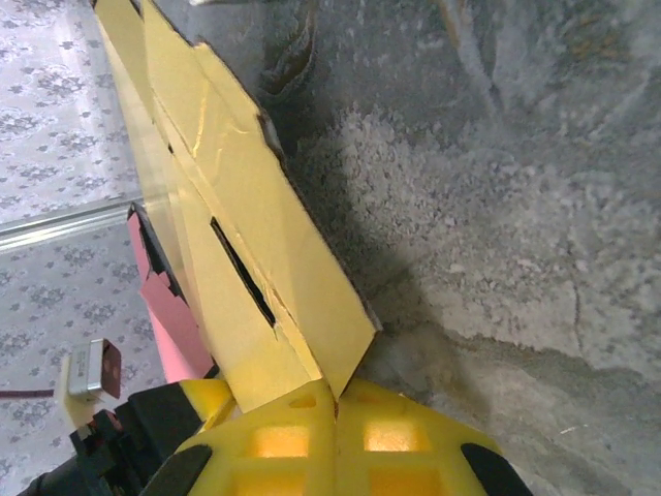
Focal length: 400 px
Judge whether the point at (303,115) lies more than 0.05 metres away from the camera.
Answer: Yes
I need to know which of the point at (293,173) and the point at (555,454) is farther from the camera.
Answer: The point at (293,173)
Is the point at (396,245) nearer than 0.04 metres to the camera or not?
Answer: No
